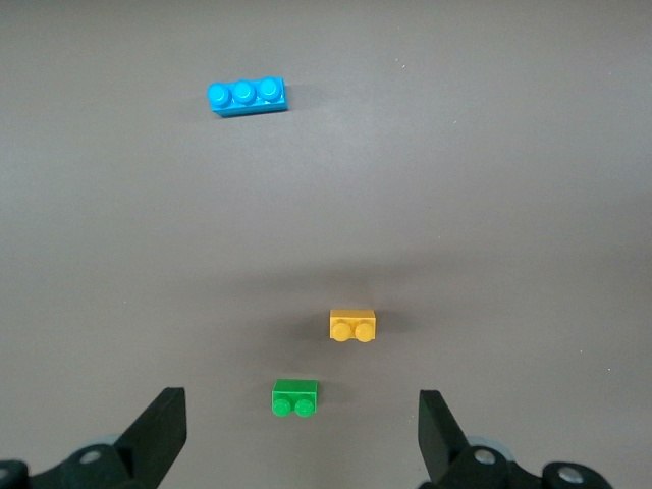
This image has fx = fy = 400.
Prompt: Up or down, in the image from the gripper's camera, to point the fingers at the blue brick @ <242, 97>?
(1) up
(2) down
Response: 1

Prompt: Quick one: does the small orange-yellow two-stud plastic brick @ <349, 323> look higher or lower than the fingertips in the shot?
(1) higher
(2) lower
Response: 1

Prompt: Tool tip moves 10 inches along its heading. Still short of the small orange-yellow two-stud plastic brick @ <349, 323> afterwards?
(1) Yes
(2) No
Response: 1

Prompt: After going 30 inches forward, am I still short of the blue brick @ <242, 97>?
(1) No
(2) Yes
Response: 1

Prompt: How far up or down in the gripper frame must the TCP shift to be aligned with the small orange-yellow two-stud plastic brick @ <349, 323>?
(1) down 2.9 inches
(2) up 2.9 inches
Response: 1

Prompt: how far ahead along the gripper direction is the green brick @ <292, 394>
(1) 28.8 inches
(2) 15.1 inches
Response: 2

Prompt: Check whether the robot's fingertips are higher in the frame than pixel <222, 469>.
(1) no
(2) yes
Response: 2

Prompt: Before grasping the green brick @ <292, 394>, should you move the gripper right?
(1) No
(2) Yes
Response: 1

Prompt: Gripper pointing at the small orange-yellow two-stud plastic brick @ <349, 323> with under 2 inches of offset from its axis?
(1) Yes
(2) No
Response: 2

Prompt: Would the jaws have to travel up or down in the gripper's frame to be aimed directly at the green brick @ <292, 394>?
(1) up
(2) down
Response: 2

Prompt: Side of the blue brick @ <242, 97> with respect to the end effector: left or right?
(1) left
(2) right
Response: 1

